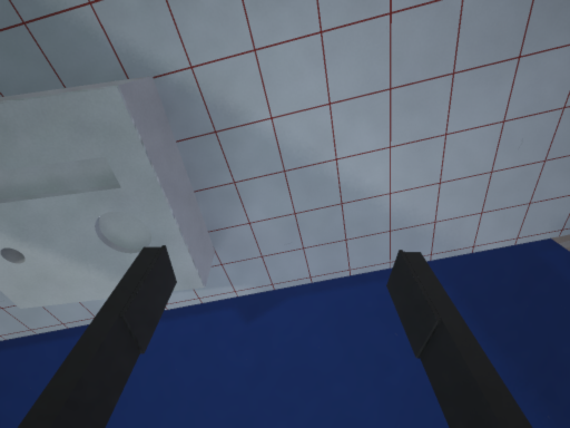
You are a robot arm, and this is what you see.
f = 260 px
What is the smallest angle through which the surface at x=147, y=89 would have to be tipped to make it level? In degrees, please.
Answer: 90 degrees
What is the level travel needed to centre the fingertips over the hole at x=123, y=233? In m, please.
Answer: 0.07 metres
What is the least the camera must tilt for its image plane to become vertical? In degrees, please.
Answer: 56 degrees
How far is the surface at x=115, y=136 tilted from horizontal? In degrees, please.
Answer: 0 degrees
